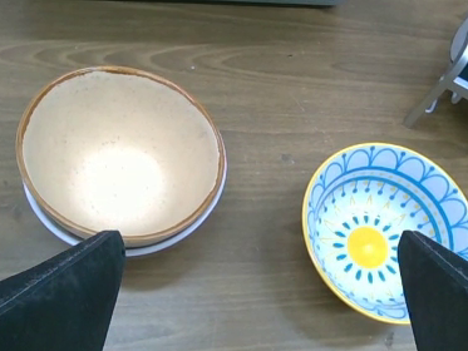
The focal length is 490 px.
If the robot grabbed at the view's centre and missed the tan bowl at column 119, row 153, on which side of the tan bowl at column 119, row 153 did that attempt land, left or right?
Right
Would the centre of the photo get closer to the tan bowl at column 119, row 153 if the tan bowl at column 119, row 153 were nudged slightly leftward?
No
